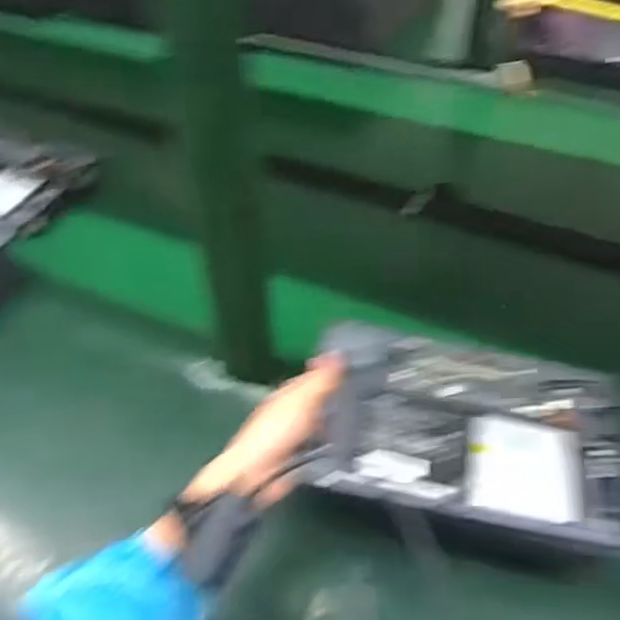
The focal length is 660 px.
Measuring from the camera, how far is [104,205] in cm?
96.2

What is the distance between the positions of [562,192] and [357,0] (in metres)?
0.557

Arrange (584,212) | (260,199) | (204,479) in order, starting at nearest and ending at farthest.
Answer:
(204,479) < (260,199) < (584,212)

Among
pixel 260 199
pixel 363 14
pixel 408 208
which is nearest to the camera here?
pixel 408 208

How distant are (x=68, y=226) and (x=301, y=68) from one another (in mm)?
541

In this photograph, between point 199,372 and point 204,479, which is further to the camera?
point 199,372

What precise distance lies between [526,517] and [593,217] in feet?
2.669

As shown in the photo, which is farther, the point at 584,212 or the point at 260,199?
the point at 584,212

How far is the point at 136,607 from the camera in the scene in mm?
395

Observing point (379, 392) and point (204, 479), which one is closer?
point (204, 479)

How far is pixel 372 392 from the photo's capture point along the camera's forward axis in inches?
21.73

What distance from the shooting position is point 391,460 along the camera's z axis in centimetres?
50.7

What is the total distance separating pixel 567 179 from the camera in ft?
3.836

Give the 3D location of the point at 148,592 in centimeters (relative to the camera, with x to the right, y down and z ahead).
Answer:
(-10.4, 18.2, 40.2)

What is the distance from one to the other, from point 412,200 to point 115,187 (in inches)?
16.33

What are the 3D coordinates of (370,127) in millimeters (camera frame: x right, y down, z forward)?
(104, -310, 1224)

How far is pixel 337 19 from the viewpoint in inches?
55.75

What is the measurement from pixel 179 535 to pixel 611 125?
1208 millimetres

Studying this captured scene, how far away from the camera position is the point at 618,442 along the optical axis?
1.732 ft

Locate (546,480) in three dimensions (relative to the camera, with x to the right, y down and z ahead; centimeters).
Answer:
(18.3, 13.3, 50.7)

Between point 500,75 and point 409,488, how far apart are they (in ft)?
2.611

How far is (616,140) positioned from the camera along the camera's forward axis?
1.335 meters

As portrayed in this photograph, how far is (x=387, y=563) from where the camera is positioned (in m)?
0.555
